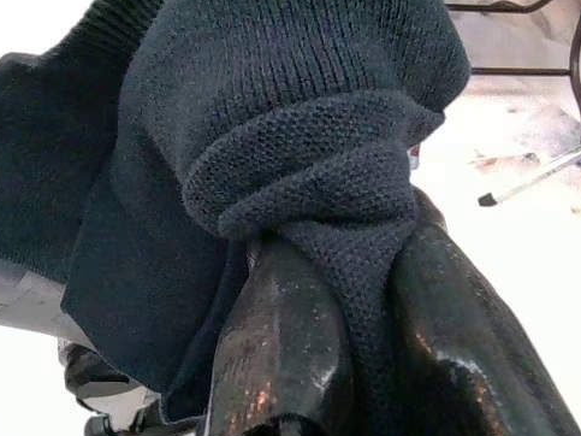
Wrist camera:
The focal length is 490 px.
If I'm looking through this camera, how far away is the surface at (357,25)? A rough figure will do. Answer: 8 centimetres
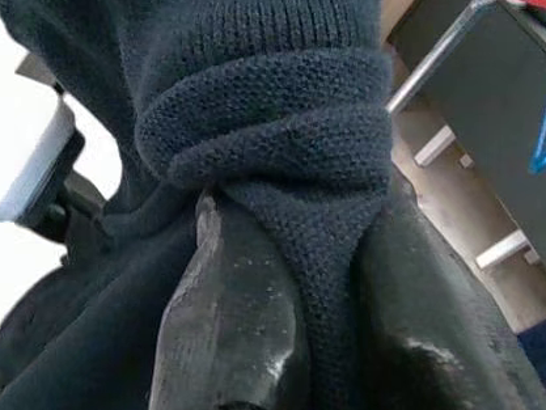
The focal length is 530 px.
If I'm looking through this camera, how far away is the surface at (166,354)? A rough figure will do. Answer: 6 centimetres
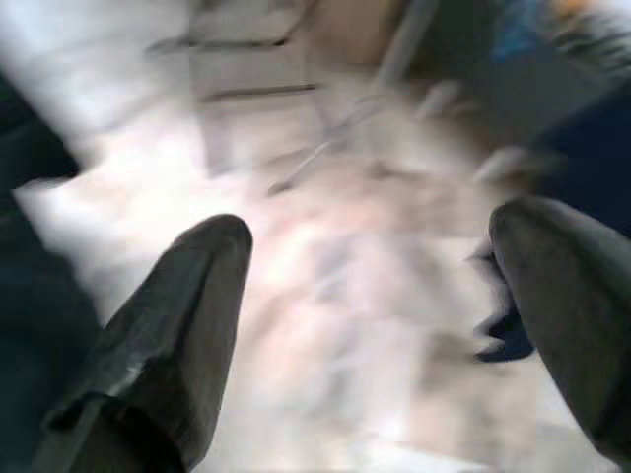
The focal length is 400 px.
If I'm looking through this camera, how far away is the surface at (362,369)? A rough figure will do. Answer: 91 centimetres
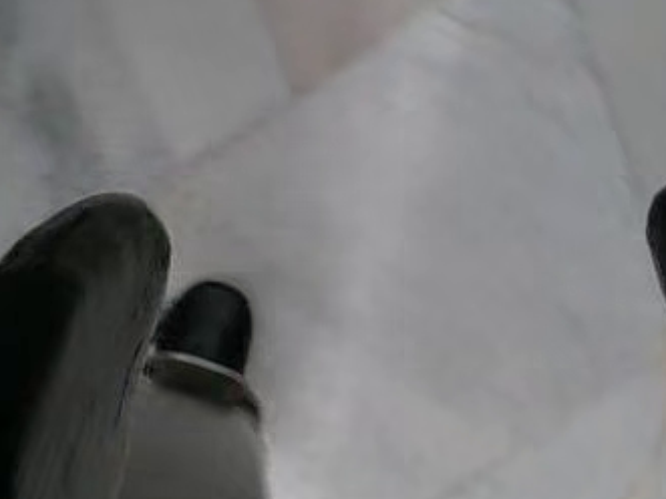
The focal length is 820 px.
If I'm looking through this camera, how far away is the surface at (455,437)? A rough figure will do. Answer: 64 centimetres
